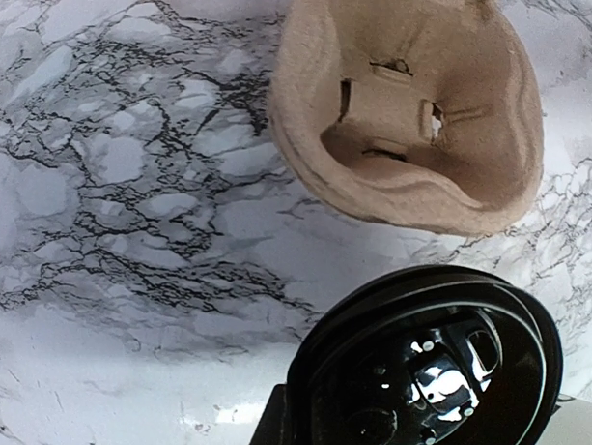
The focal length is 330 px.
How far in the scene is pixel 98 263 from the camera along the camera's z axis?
0.126 meters

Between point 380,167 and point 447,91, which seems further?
point 447,91

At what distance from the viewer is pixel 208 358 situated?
5.19 inches

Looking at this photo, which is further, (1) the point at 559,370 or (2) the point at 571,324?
(2) the point at 571,324

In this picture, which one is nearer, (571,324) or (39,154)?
(39,154)

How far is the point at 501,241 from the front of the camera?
0.517ft

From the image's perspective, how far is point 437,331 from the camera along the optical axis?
87mm

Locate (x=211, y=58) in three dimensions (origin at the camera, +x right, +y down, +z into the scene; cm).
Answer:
(-4.0, -7.7, 13.6)

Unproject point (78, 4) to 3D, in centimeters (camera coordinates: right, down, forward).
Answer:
(-12.1, -12.1, 12.5)

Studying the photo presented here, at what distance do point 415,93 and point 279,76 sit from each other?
82 millimetres

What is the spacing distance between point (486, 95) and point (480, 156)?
2.6cm

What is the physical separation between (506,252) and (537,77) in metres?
0.130

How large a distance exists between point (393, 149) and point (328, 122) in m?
0.034

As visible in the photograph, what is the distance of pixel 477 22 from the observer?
0.106 metres

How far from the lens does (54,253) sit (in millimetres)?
122

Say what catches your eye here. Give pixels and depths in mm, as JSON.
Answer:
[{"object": "black lid", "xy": [428, 367], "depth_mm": 88}]

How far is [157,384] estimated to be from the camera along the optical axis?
127 mm

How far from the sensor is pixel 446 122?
0.427ft
